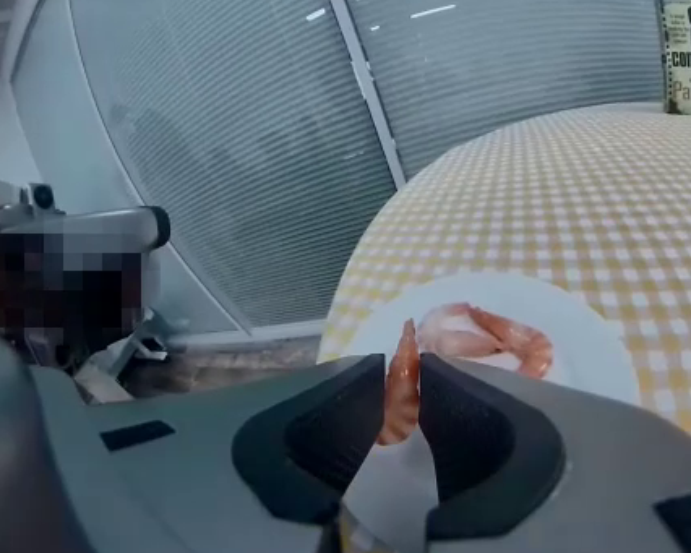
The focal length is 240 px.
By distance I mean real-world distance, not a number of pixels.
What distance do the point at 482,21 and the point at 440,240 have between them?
65.6 centimetres

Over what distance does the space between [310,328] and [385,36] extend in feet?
4.10

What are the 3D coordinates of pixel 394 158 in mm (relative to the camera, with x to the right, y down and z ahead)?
(135, -343, 647)

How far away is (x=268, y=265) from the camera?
1049 mm

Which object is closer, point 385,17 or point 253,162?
point 385,17

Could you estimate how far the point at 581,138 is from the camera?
234mm

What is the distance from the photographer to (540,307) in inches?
4.39

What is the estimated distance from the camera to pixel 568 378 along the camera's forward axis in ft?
0.27

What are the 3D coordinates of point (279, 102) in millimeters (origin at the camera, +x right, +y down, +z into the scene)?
(-214, -492, 615)

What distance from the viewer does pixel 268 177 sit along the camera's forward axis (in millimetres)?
784

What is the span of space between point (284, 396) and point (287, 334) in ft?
4.45

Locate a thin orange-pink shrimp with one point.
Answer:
[401, 390]

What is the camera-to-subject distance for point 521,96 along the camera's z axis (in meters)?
0.44

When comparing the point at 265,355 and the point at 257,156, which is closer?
the point at 257,156

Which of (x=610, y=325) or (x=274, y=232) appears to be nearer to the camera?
(x=610, y=325)

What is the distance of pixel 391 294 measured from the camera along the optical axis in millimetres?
191

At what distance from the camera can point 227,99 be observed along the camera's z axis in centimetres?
63.2

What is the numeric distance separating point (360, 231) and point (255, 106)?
528 millimetres
